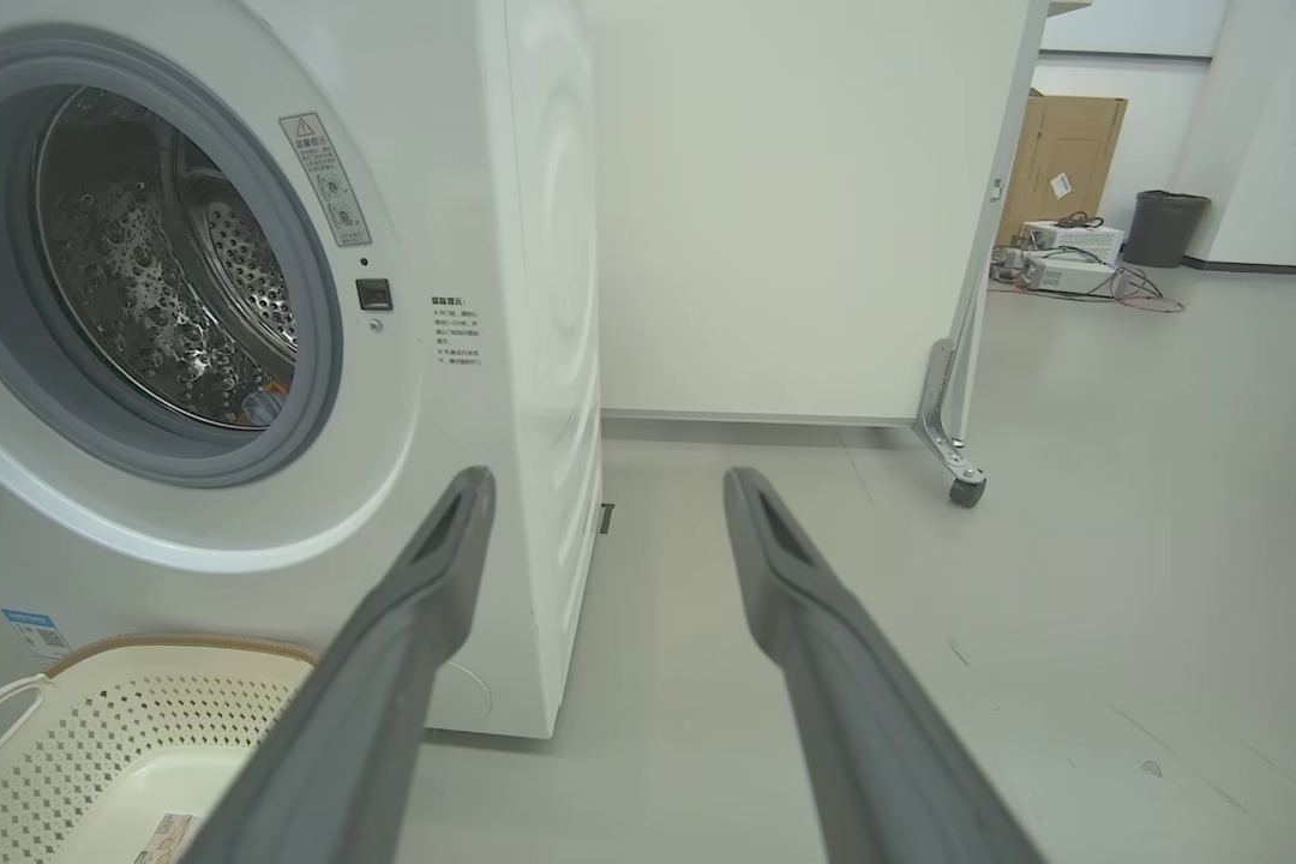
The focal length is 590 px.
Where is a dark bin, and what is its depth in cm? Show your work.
Pixel: (1165, 223)
Edges: (1156, 267), (1174, 193)
Size in the image = √((1174 - 1156)² + (267 - 193)²) = 76 px
Actual size ≈ 27.1 cm
Distance from the camera = focal length × actual size / size in the image = 590 × 27.1 / 76 = 210.4 cm
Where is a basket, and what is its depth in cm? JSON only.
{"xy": [93, 787], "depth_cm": 53.9}
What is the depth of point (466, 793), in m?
0.560
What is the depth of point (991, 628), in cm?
73.5
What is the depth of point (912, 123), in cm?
84.7
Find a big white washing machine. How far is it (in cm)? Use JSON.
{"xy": [205, 466], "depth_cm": 48.1}
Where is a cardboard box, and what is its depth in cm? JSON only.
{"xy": [1069, 136], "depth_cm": 224.7}
